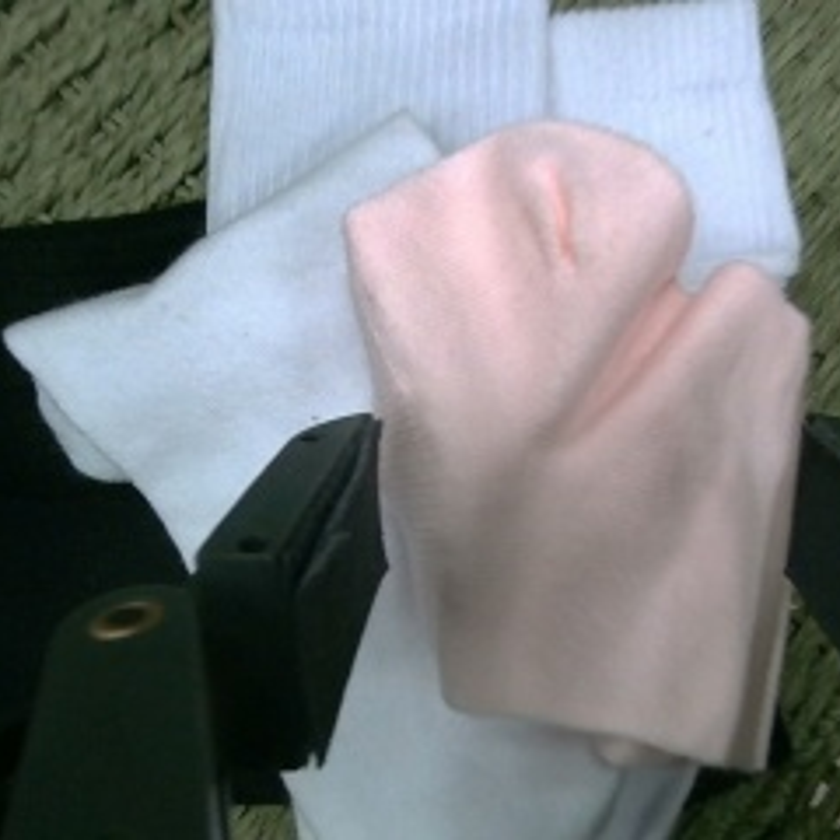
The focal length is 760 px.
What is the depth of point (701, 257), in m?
0.161
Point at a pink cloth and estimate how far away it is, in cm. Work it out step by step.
Pixel: (589, 393)
Edge pixels: (577, 127), (577, 729)
Size in the image = 729 - 127 = 602 px
True size ≈ 9.2 cm
Distance from the camera = focal length · true size / size in the image = 760 · 9.2 / 602 = 11.6 cm
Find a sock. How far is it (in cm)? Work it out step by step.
Pixel: (327, 64)
Edge pixels: (211, 115), (540, 115)
Size in the image = 540 - 211 = 329 px
True size ≈ 6.7 cm
Distance from the camera = focal length · true size / size in the image = 760 · 6.7 / 329 = 15.5 cm
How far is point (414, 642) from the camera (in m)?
0.130
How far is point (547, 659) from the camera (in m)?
0.115
